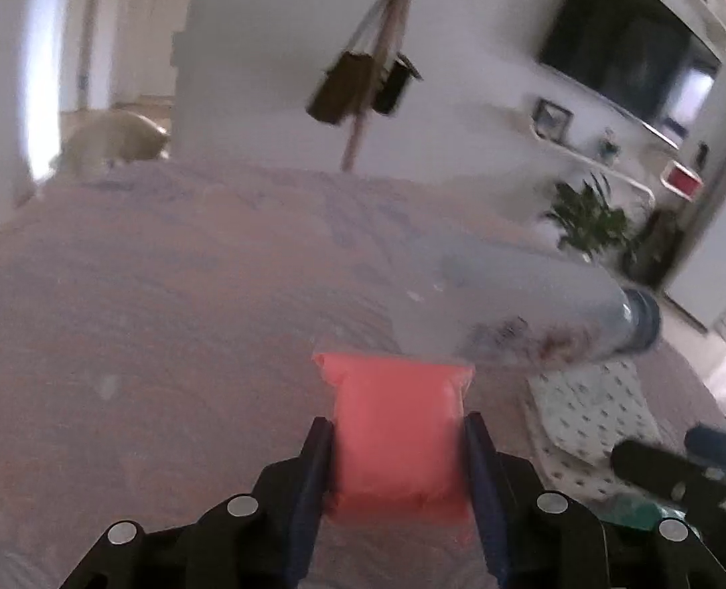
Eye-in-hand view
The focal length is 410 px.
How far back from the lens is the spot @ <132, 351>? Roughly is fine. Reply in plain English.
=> From the lens, the spot @ <132, 351> is about 15cm away.
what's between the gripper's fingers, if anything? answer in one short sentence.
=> the gripper is holding a small pinkish-red packet.
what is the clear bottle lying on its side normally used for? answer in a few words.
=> holding drinks or liquids
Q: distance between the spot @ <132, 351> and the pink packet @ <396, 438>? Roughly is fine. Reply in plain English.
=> distance from the spot @ <132, 351> to the pink packet @ <396, 438> is roughly 12cm
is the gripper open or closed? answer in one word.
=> closed
